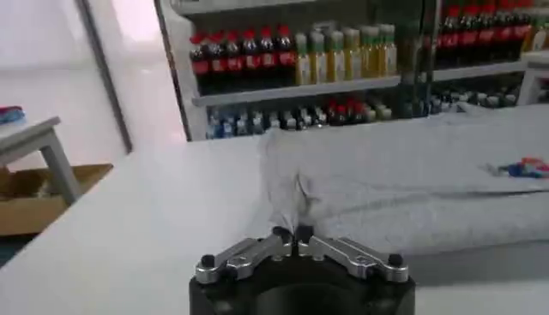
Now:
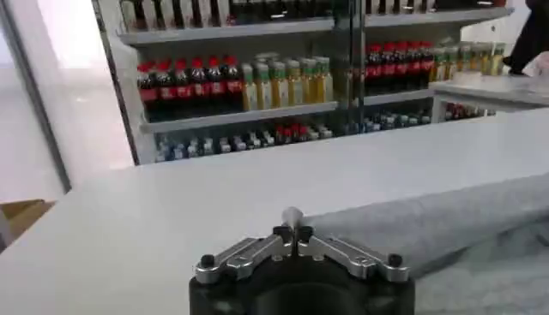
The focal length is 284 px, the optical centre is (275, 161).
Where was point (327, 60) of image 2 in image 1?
[392, 28]
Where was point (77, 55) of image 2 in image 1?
[138, 28]
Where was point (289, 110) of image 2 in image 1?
[345, 85]
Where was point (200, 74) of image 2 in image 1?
[251, 45]
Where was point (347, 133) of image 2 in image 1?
[410, 112]
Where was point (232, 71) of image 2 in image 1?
[284, 42]
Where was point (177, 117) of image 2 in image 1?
[228, 91]
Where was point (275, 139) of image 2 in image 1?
[328, 116]
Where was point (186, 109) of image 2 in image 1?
[237, 83]
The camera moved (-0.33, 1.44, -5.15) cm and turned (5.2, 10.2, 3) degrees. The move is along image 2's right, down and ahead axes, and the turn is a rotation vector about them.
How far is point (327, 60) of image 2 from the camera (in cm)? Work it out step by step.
Match in image 1: (392, 28)
Lens distortion: small
With the camera's turn undone = (392, 28) rotated by (-5.2, -10.2, -3) degrees = (328, 60)
Shift in x = 328 − 327 = 1 px, too small to triangulate
Depth by eye ≈ 130.1 cm
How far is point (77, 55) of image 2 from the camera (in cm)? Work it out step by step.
Match in image 1: (138, 28)
Lens distortion: small
With the camera's turn undone = (138, 28) rotated by (-5.2, -10.2, -3) degrees = (69, 55)
Shift in x = 69 − 77 = -8 px, too small to triangulate
Depth by eye ≈ 160.2 cm
